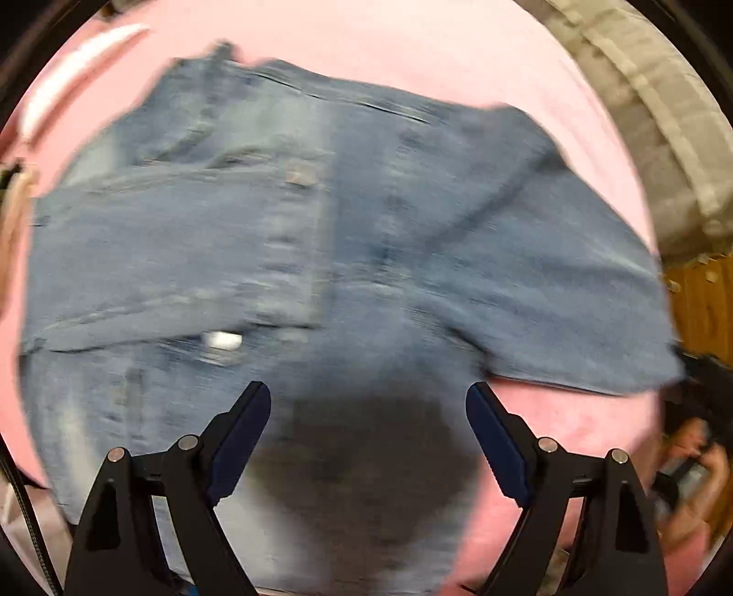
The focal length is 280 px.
- So how far away from us is point (377, 106) in this picture (inches)?
- 8.1 inches
- From the camera, how far is point (226, 460) (inches)?
- 2.8 inches
- Is point (405, 373) less than 4.1 inches away from where the picture was taken? Yes or no?
- no
- Determine whether point (504, 309) is positioned at a distance of less than 15 inches from the camera. Yes or no?
- yes
